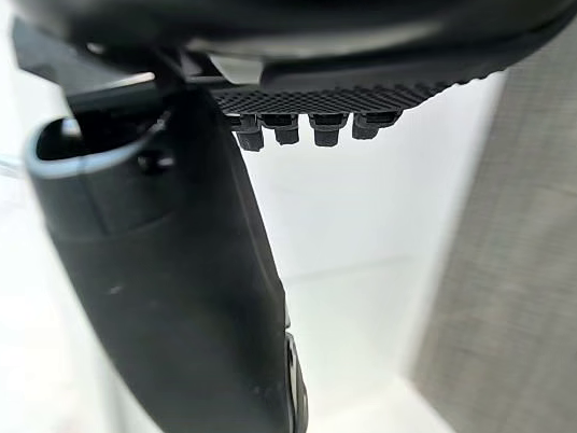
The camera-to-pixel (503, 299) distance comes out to 25.2 inches.
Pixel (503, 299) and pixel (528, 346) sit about 3.6 inches from each other.
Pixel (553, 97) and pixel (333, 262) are 18.8 inches apart.
